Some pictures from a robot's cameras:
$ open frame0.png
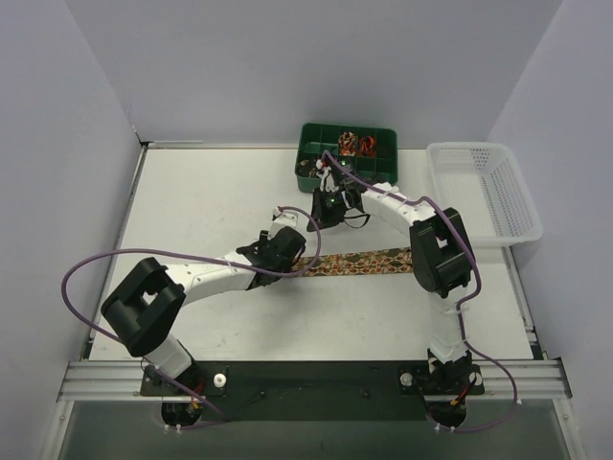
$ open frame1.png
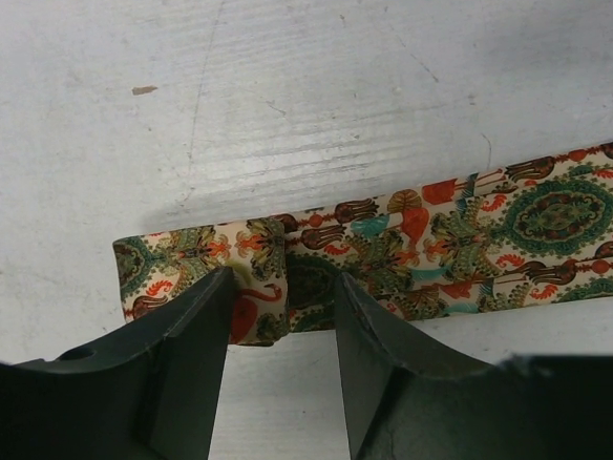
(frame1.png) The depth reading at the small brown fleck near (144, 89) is 0.191 m.
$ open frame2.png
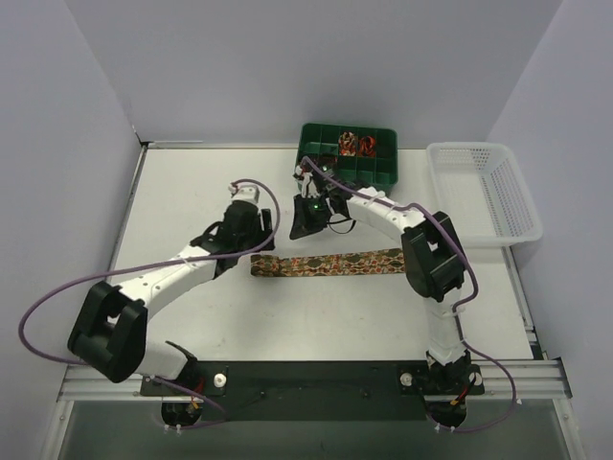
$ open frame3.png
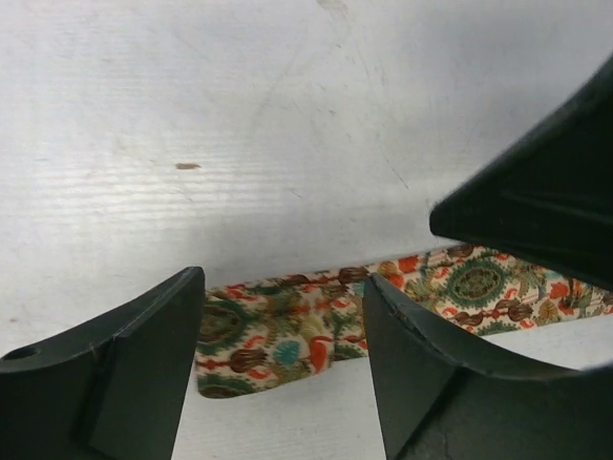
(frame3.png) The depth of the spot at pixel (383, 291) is 0.121 m.
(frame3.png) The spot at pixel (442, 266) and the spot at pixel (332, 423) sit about 0.118 m from each other.
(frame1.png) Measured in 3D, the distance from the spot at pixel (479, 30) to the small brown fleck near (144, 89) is 0.150 m.
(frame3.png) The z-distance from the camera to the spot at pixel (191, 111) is 0.230 m.
